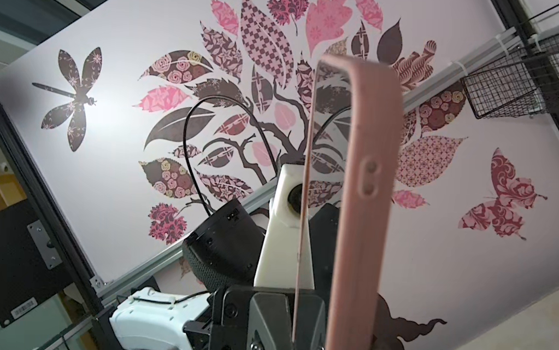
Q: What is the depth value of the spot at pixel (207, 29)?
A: 76.9 cm
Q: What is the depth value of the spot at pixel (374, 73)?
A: 7.8 cm
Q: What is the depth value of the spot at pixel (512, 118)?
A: 78.4 cm
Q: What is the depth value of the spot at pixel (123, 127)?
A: 78.5 cm
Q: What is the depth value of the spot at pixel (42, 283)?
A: 87.9 cm
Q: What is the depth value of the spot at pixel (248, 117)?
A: 78.3 cm
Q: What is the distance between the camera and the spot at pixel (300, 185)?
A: 21.5 cm
